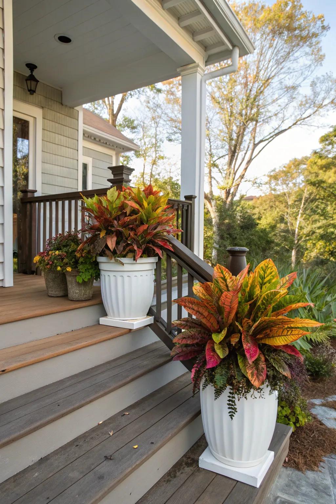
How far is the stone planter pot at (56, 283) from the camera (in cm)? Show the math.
Opposite edges: (55, 270), (55, 297)
True size ≈ 21.7 cm
Size in pixels = 297 - 270 = 27 px
Focal length ≈ 330 px
Depth = focal length * true size / size in pixels = 330 * 21.7 / 27 = 265.2 cm
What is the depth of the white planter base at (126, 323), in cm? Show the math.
Opposite edges: (99, 323), (153, 322)
True size ≈ 38.7 cm
Size in pixels = sqrt((153 - 99)^2 + (323 - 322)^2) = 54 px
Depth = focal length * true size / size in pixels = 330 * 38.7 / 54 = 236.5 cm
